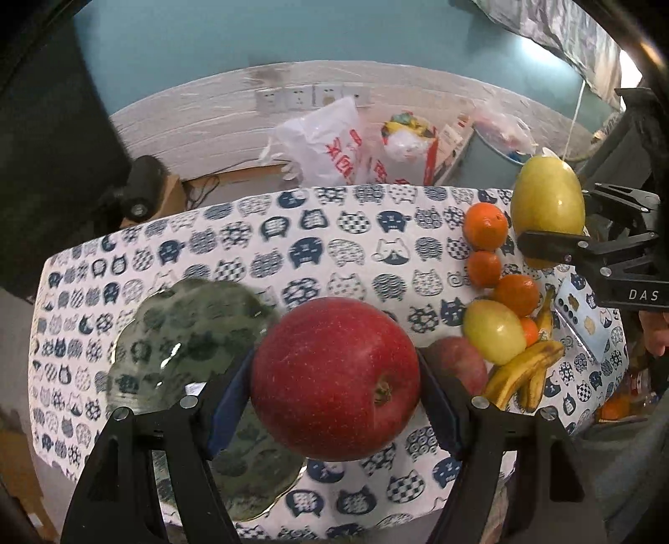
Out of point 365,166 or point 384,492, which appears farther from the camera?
point 365,166

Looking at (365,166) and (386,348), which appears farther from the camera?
(365,166)

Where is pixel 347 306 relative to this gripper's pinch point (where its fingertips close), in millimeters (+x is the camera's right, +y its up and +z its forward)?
(6, 26, -33)

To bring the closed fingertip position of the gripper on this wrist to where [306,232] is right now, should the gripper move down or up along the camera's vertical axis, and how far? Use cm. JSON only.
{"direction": "up", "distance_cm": 9.2}

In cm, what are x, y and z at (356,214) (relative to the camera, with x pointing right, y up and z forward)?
(2.9, 8.6, 31.5)

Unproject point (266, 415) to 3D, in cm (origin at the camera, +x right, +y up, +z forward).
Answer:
(-2.4, -4.8, 8.1)

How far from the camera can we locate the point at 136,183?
57.4 cm

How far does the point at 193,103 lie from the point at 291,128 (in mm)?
332

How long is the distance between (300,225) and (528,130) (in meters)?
0.748

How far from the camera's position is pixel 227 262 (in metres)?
0.294

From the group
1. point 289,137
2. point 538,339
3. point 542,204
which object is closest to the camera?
point 542,204

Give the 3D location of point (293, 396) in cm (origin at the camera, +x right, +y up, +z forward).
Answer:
(-1.2, -3.6, 7.5)

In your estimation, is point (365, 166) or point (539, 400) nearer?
point (539, 400)

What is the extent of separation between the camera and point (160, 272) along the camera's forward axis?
290 mm

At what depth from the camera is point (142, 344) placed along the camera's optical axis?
0.830ft

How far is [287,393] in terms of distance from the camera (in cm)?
7.6

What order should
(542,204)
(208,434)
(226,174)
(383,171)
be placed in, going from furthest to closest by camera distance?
1. (226,174)
2. (383,171)
3. (542,204)
4. (208,434)

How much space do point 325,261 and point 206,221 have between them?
0.555 ft

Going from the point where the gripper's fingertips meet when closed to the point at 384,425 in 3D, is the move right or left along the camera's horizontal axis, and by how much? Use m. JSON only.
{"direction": "right", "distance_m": 0.018}

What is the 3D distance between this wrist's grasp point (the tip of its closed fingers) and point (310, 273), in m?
0.148

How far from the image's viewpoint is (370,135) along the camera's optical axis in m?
0.670

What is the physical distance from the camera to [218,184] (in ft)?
2.722

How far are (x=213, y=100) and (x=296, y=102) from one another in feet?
0.818

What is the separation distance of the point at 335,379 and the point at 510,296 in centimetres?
27.8

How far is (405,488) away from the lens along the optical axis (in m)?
0.182

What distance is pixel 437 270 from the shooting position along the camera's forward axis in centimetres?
30.3

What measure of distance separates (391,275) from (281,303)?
12.8 centimetres
